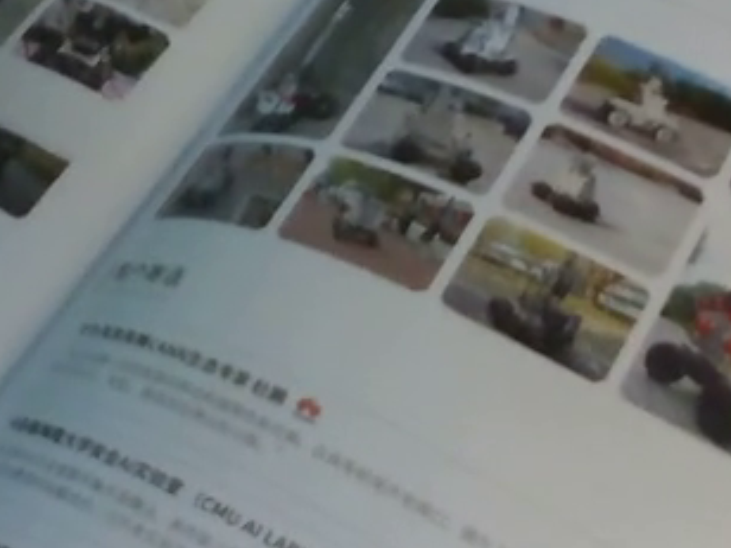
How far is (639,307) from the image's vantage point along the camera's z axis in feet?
1.09

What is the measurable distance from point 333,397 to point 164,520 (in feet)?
0.15

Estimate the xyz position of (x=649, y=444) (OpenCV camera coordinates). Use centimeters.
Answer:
(6.0, 3.7, 31.6)

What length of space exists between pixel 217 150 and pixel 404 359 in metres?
0.09

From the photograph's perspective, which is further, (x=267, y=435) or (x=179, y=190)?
(x=179, y=190)

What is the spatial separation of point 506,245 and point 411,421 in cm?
5.1

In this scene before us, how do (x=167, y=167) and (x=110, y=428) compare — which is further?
(x=167, y=167)

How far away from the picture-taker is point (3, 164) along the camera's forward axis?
0.38 m

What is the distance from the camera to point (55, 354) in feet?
1.13

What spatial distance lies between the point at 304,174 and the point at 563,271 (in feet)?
0.23

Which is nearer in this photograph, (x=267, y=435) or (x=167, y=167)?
(x=267, y=435)

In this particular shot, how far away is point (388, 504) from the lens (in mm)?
306

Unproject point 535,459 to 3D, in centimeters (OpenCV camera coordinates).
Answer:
(3.6, 4.0, 31.3)

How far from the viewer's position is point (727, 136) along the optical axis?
0.36 meters

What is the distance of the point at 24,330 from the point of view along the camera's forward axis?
0.35 meters

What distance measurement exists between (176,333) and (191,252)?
2.5 cm

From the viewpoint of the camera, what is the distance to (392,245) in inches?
13.41

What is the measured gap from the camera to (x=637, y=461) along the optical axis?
1.031 ft

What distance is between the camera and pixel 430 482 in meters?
0.31

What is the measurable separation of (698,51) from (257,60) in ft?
0.38

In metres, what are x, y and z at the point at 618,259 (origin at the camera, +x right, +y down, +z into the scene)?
(0.057, -0.003, 0.340)
